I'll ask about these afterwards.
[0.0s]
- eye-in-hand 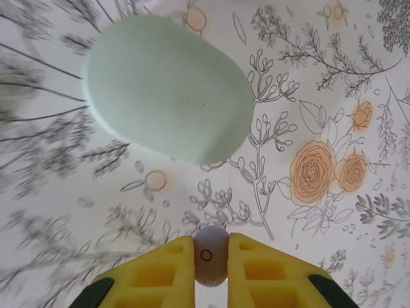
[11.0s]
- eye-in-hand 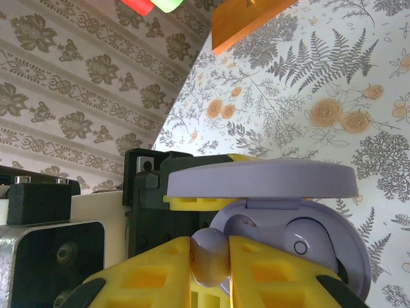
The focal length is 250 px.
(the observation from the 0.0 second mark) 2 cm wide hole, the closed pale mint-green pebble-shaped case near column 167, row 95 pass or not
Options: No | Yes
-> No
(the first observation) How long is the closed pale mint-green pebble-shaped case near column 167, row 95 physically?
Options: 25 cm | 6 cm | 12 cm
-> 6 cm
